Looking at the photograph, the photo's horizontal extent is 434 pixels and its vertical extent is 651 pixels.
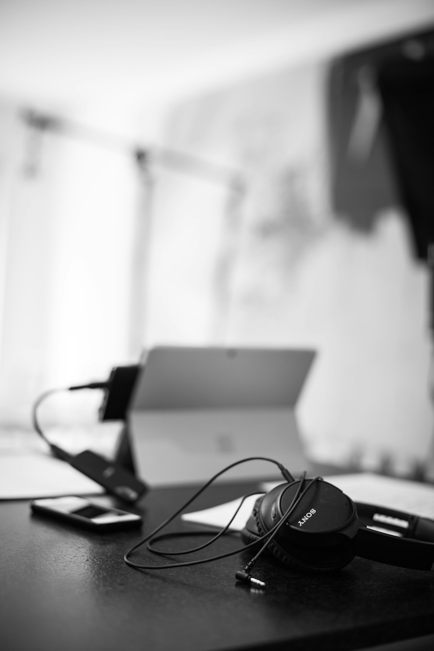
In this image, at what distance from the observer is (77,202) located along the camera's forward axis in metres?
4.55

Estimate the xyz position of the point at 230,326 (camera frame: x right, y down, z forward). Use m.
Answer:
(0.09, 0.00, 4.18)

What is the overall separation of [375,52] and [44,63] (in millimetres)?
2131

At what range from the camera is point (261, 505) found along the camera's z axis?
77 centimetres

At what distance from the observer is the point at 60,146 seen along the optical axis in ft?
15.5

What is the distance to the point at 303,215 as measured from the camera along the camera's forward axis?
3.73m

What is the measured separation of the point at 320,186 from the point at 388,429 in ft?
4.73

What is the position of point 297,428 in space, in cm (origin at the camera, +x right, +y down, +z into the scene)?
(19, 24, 148)

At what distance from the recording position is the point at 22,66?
420 cm

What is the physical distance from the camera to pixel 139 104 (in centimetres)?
493

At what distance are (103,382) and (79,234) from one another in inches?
130

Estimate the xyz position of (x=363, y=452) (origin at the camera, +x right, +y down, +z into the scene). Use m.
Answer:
(0.80, 0.69, 3.40)

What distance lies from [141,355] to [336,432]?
8.18ft

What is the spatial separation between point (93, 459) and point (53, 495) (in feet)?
0.31

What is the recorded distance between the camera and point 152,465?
1246 millimetres

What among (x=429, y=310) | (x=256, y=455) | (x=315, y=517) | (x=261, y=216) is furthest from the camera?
(x=261, y=216)

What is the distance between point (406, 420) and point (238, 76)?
2567 mm

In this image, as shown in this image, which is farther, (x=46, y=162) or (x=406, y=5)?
(x=46, y=162)

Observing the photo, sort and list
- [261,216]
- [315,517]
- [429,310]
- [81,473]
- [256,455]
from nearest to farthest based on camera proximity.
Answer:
[315,517] < [81,473] < [256,455] < [429,310] < [261,216]

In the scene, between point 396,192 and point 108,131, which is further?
point 108,131

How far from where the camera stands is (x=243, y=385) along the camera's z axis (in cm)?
141

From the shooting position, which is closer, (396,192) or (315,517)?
(315,517)

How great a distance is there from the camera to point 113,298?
439 centimetres
